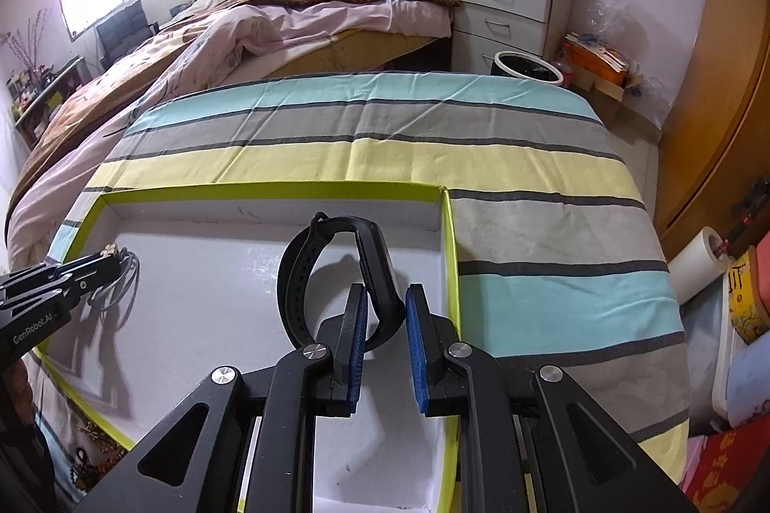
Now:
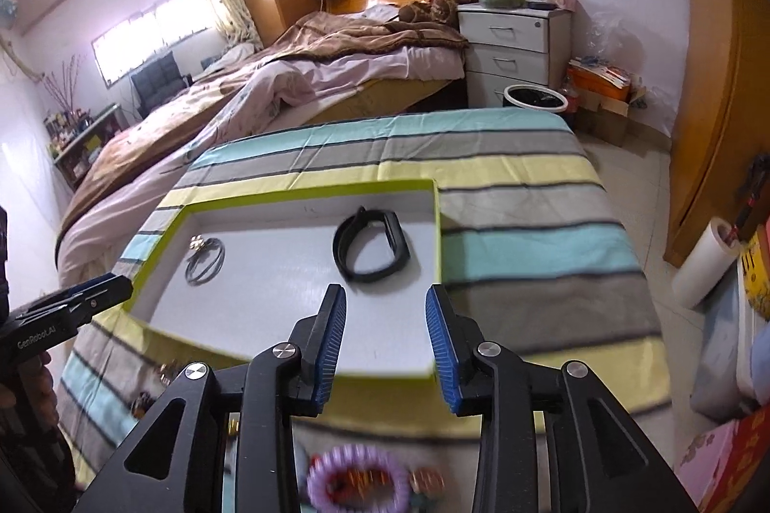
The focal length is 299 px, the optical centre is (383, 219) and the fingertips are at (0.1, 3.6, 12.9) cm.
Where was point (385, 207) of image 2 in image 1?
[357, 215]
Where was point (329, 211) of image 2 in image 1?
[275, 216]
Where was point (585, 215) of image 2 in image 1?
[633, 253]
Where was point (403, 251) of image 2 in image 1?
[386, 295]
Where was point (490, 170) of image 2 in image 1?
[511, 167]
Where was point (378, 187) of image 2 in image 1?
[348, 186]
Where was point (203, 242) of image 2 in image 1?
[115, 253]
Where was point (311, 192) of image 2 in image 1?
[249, 190]
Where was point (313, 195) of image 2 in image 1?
[252, 194]
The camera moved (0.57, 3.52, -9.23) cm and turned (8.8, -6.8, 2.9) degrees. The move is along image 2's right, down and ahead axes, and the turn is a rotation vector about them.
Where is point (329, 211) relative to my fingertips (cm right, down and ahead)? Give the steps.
Same point in image 1: (275, 216)
Lens distortion: small
Corrected for the turn = (275, 216) rotated by (-8.8, 6.8, -2.9) degrees = (314, 266)
Parallax in y = 266 − 211 = 55 px
Pixels from centre = 266 − 219 = 47 px
Depth = (focal length × move down − pixels from centre × move ahead) / parallax = (299 × 3.52 − 47 × (-9.23)) / 55 = (1052.48 − (-433.81)) / 55 = 1486.29 / 55 = 27.0 cm
Right of the camera = (x − centre x) × depth / focal length = (329 − 383) × 27.0 / 299 = -4.9 cm
Down from the camera = (y − centre y) × depth / focal length = (211 − 219) × 27.0 / 299 = -0.7 cm
From the fingertips = (right, down, depth) − fingertips = (-4.9, -0.7, 27.0) − (0.1, 3.6, 12.9) = (-5.0, -4.3, 14.1) cm
Between the fingers? no
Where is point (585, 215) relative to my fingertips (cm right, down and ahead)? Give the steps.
Same point in image 1: (633, 253)
Lens distortion: too large to triangulate
Depth ≈ 20.9 cm
Right of the camera ≈ 17.0 cm
Down from the camera ≈ -0.3 cm
From the fingertips = (right, down, depth) − fingertips = (17.0, -0.3, 20.9) − (0.1, 3.6, 12.9) = (16.9, -3.9, 8.0) cm
Between the fingers? no
